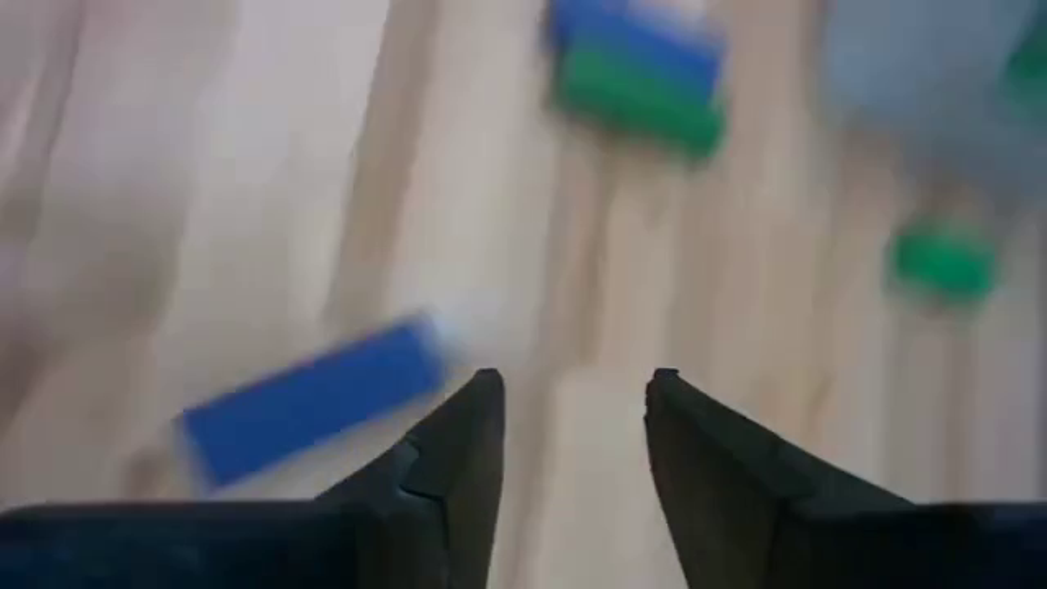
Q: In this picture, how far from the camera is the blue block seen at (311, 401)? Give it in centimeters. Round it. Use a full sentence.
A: Relative to the camera, the blue block seen at (311, 401) sits at a depth of 17 cm.
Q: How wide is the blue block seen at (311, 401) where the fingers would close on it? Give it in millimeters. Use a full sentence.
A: A gripper closing on the blue block seen at (311, 401) needs an opening of about 25 mm.
